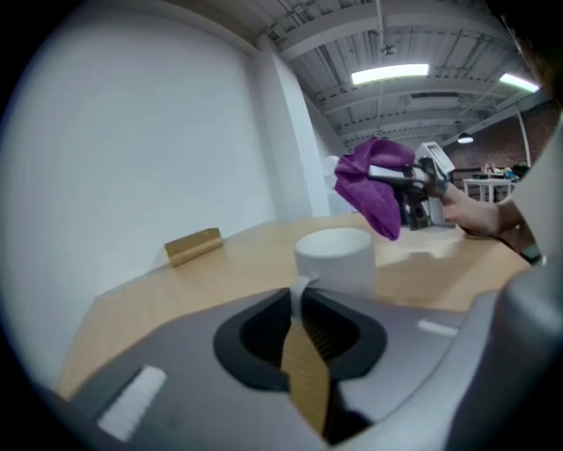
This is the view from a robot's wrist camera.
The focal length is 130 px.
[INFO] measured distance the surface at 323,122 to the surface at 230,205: 312 cm
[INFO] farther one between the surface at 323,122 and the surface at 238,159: The surface at 323,122
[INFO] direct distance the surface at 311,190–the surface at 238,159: 62 cm
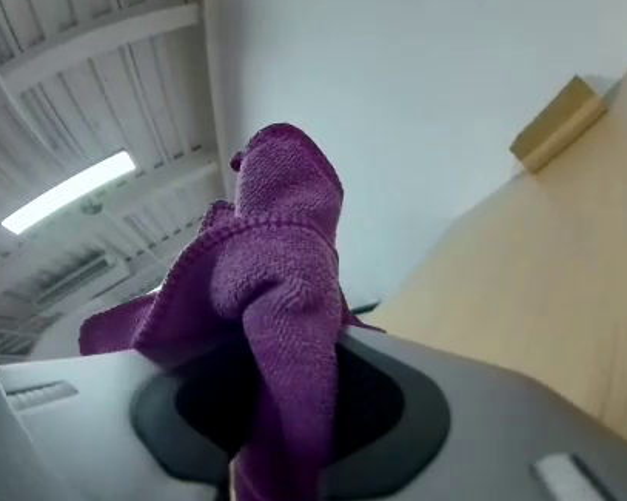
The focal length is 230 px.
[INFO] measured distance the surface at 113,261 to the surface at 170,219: 108 cm
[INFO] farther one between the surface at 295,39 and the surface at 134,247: The surface at 134,247
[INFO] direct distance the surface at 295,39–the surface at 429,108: 70 cm
